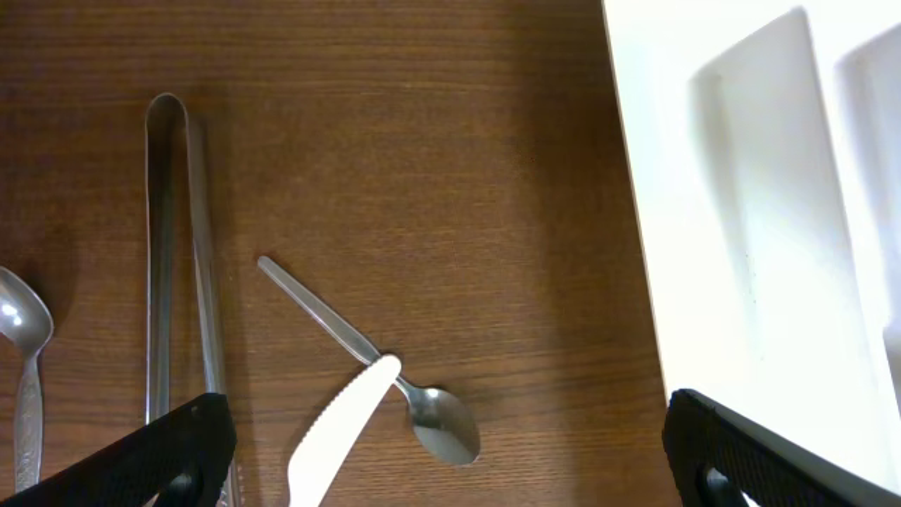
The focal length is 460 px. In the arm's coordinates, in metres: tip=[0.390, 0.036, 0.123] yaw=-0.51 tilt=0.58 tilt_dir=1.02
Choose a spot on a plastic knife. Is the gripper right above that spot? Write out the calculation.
Plastic knife: at (339, 428)
Spot straight below the gripper: (441, 354)
Offset right in the image: about -0.048 m
Offset up in the image: about -0.035 m
Image right, in the arm's axes = (cos(yaw), sin(yaw)) = (cos(-0.51), sin(-0.51)) = (0.873, -0.488)
Image up, in the arm's axes = (-sin(yaw), cos(yaw)) = (0.488, 0.873)
Move = offset right * image right + offset up * image up = -0.048 * (0.873, -0.488) + (-0.035) * (0.488, 0.873) = (-0.059, -0.007) m
Goal = tip + move = (0.390, 0.036) + (-0.059, -0.007) = (0.331, 0.029) m
Length of the move = sqrt((-0.059)^2 + (-0.007)^2) = 0.059 m
Lined up (within 0.02 m)? 0.059 >= 0.02, so no
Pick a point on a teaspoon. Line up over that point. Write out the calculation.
Teaspoon: at (373, 358)
Spot straight below the gripper: (441, 354)
Offset right in the image: about -0.034 m
Offset up in the image: about -0.002 m
Image right, in the arm's axes = (cos(yaw), sin(yaw)) = (cos(-0.51), sin(-0.51)) = (0.873, -0.488)
Image up, in the arm's axes = (-sin(yaw), cos(yaw)) = (0.488, 0.873)
Move = offset right * image right + offset up * image up = -0.034 * (0.873, -0.488) + (-0.002) * (0.488, 0.873) = (-0.031, 0.015) m
Goal = tip + move = (0.390, 0.036) + (-0.031, 0.015) = (0.359, 0.051) m
Length of the move = sqrt((-0.031)^2 + 0.015^2) = 0.034 m
Lined up before moving (within 0.02 m)? 0.034 >= 0.02, so no
